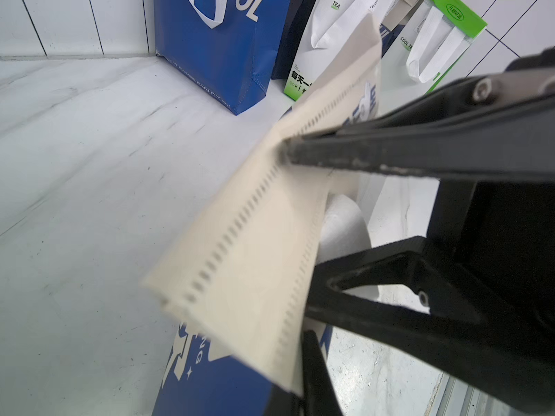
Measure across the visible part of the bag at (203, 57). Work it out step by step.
Actual size ≈ 20.0 cm
Edge pixels: (164, 57), (275, 57)
Size in pixels = 275 - 164 = 111 px
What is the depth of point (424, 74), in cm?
44.6
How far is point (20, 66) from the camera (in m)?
0.318
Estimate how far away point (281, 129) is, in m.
0.075
